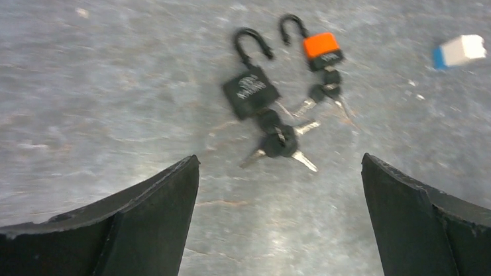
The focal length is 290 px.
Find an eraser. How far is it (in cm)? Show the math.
Location: (462, 49)
Endpoints: (455, 38), (461, 64)
Size in pixels = √((461 - 455)² + (64 - 38)²) = 27 px
Real size ≈ 3.9 cm
Distance from the camera = focal length · real size / size in pixels = 290 · 3.9 / 27 = 41.9 cm
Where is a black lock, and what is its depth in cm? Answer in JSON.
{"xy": [250, 91], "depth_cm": 32.8}
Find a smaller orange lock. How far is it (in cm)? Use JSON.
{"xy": [324, 53], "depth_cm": 36.7}
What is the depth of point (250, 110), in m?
0.324
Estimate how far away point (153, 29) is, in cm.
33.0
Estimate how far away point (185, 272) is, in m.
0.309
